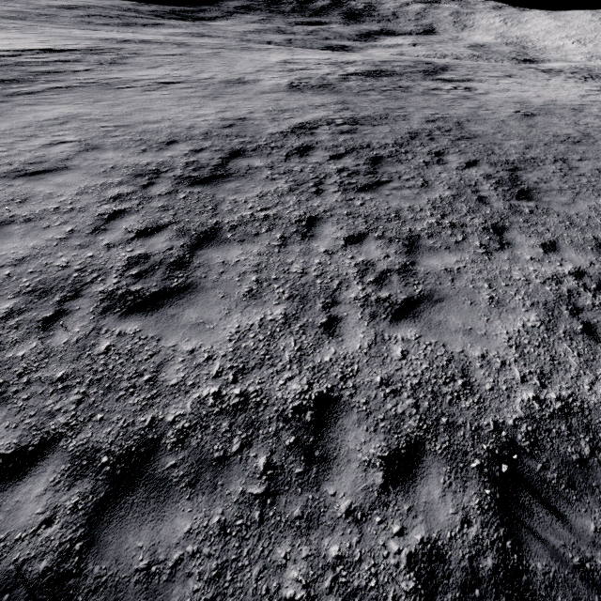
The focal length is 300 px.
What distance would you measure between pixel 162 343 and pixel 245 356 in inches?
47.0

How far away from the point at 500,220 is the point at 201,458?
765cm

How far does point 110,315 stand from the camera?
452 cm

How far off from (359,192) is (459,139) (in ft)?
19.2

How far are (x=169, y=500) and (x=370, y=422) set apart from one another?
231cm

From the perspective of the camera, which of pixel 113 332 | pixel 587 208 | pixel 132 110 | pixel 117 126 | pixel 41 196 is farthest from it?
pixel 132 110

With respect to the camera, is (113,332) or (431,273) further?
(431,273)

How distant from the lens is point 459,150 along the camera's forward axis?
385 inches

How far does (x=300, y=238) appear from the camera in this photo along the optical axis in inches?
238

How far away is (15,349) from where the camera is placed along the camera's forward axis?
13.3ft

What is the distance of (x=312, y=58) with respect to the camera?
25.0 meters

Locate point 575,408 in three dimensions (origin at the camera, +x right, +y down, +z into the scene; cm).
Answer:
(351, 139, 384)

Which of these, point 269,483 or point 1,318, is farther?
point 1,318

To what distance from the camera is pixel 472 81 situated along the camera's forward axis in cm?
2006

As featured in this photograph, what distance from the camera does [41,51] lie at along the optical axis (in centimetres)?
1998

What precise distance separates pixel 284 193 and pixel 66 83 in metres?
14.6

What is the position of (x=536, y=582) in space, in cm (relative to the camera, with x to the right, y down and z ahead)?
(220, 263, 280)

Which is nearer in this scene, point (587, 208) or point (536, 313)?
point (536, 313)

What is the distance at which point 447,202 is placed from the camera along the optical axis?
24.2 ft

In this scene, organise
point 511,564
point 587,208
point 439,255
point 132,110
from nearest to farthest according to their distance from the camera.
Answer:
1. point 511,564
2. point 439,255
3. point 587,208
4. point 132,110

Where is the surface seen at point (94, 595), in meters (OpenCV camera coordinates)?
(-1.78, 2.55, 2.60)

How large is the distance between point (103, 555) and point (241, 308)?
3.09 m

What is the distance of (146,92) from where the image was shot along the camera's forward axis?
44.0 ft
